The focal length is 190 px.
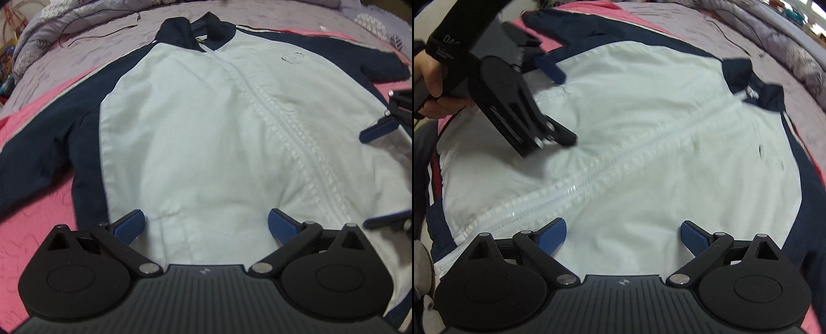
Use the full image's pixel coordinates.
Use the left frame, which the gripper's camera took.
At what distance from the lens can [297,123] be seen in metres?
0.182

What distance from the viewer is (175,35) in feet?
0.977

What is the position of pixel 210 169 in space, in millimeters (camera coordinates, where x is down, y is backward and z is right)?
(1, -164, 3)

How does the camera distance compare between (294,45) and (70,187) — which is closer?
(70,187)

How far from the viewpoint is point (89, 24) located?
54.0cm

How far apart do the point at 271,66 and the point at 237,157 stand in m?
0.171

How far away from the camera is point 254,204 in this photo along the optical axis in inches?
5.59

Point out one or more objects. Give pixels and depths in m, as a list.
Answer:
- zipped jacket (206, 128): 0.188 m

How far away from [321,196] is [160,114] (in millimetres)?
177

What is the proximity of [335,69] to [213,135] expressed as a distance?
245 millimetres

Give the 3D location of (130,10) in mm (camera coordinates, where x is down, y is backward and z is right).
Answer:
(-649, -553, -319)

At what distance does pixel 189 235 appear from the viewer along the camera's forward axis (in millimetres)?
136

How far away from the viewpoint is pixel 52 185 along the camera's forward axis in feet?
0.580

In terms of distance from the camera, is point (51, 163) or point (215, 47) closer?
point (51, 163)

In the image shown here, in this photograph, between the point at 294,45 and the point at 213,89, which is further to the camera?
the point at 294,45

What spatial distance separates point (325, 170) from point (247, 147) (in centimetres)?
7.5

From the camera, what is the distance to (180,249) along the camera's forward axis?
5.13 inches

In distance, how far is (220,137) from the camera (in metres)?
0.181
